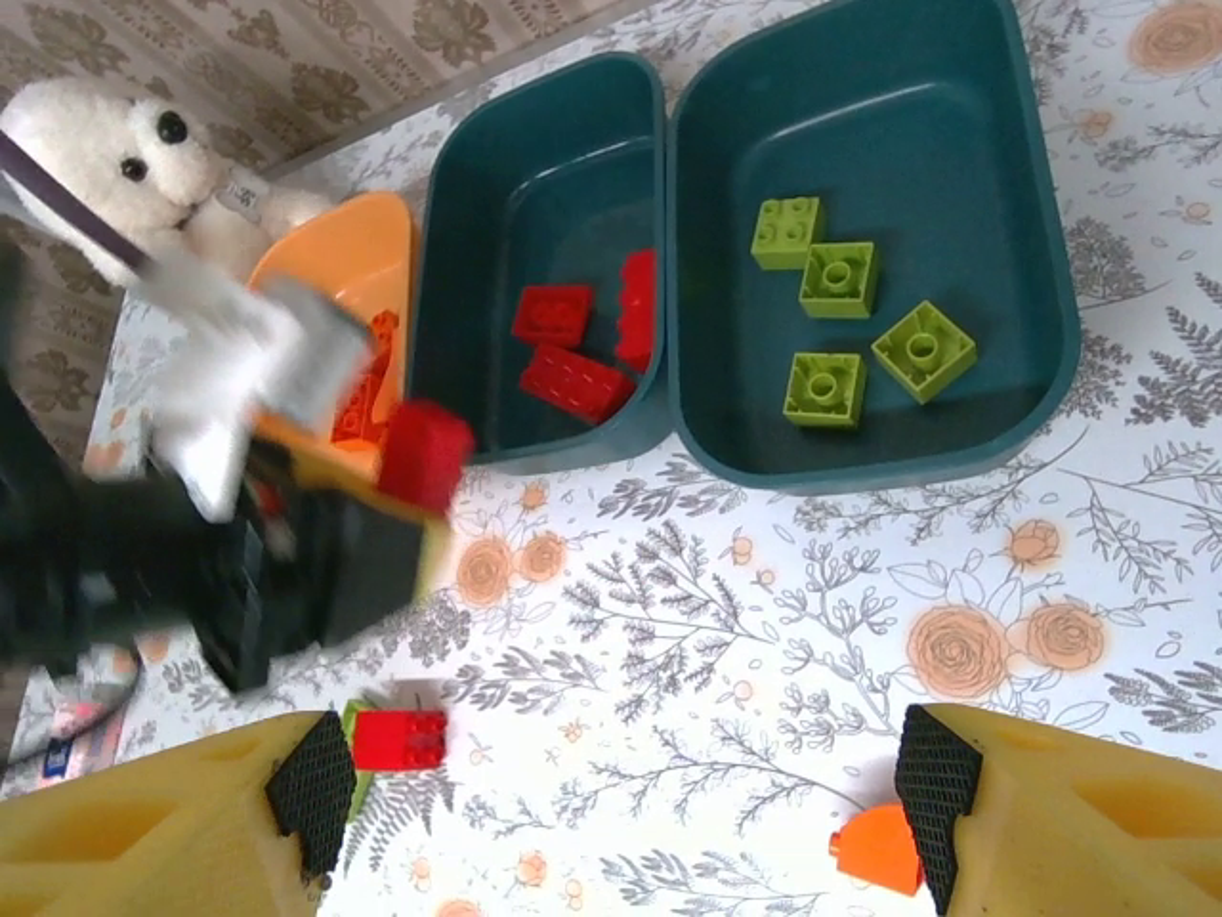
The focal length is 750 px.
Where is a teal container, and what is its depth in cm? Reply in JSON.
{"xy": [888, 109], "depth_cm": 40.1}
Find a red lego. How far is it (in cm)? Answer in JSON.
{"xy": [575, 383], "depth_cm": 42.7}
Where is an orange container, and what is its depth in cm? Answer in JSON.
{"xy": [354, 253], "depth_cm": 54.9}
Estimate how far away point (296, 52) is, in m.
0.61
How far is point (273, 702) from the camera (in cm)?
50.1
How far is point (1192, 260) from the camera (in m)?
0.32
